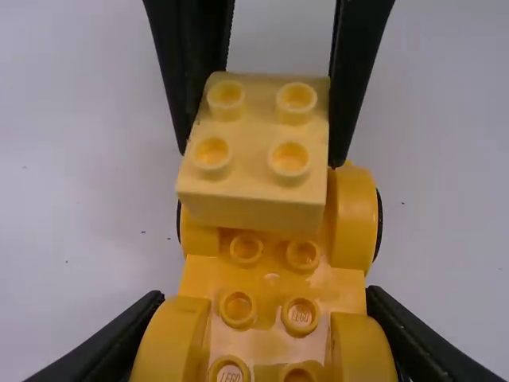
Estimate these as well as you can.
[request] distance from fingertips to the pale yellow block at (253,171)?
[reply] 48 millimeters
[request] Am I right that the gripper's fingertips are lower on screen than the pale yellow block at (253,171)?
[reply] yes
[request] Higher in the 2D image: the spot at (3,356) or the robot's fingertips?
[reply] the robot's fingertips
